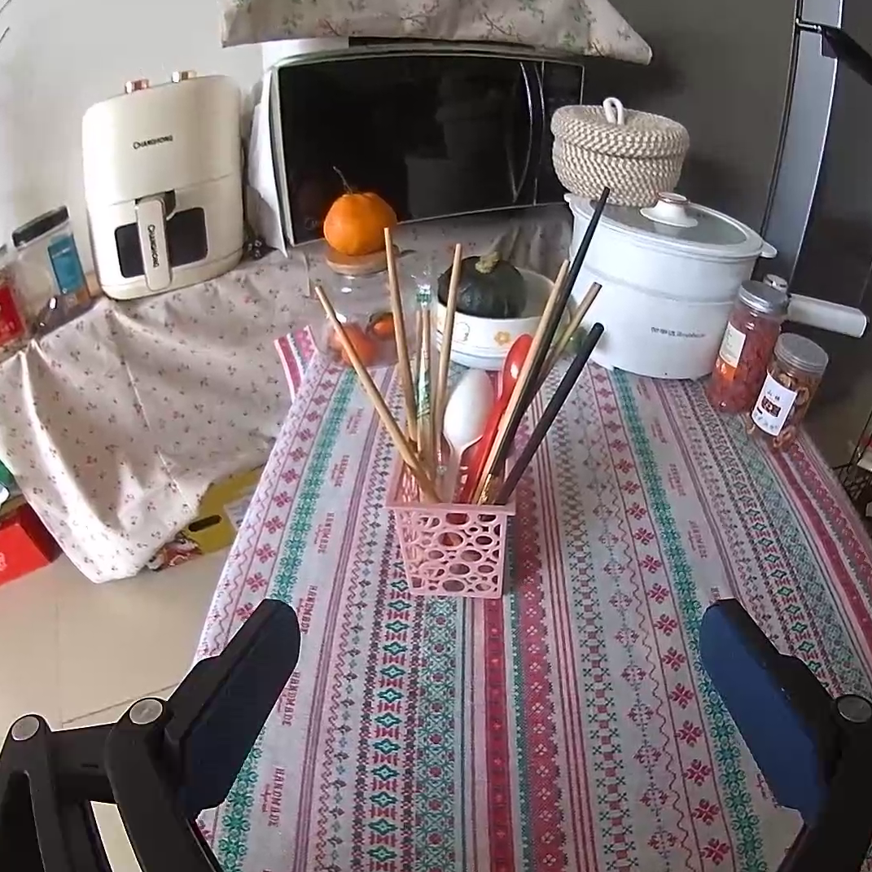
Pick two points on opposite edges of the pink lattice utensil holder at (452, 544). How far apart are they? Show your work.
Actual size ≈ 7.1 cm
Edges: (395, 525), (505, 543)
Apparent size = √((505 - 395)² + (543 - 525)²) = 111 px
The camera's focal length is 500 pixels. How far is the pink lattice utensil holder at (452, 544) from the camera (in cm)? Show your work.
Distance from the camera = focal length · actual size / apparent size = 500 · 7.1 / 111 = 32.0 cm
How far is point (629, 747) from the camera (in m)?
0.28
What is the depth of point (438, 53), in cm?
48.1
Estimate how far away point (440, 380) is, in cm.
32.9
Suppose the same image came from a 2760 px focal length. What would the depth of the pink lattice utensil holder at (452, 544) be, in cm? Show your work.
Distance from the camera = focal length · actual size / apparent size = 2760 · 7.1 / 111 = 176.5 cm
